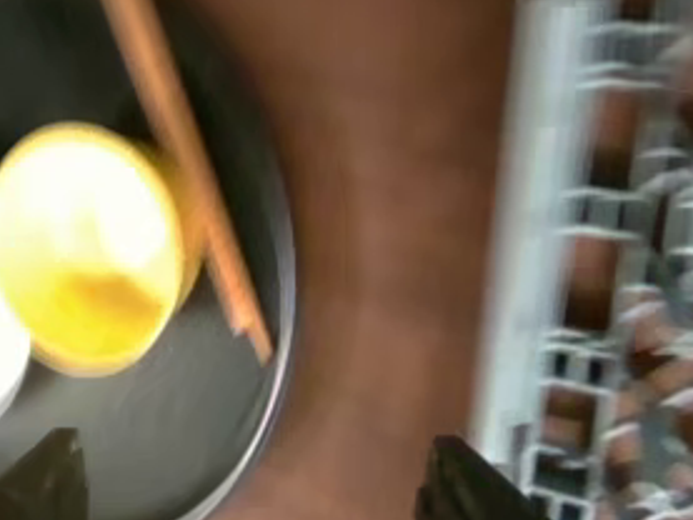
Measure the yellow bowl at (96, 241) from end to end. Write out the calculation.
True span ≈ 12.9 cm
Opposite edges: (38, 130), (147, 349)
Span in pixels = √((147 − 38)² + (349 − 130)²) = 245 px
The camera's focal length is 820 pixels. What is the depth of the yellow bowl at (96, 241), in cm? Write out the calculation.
Distance from the camera = focal length × true span ÷ span in pixels = 820 × 12.9 ÷ 245 = 43.2 cm
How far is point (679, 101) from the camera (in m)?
0.318
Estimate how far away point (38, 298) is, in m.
0.446
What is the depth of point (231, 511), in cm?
44.4
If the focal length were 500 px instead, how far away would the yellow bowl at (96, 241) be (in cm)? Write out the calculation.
Distance from the camera = focal length × true span ÷ span in pixels = 500 × 12.9 ÷ 245 = 26.3 cm
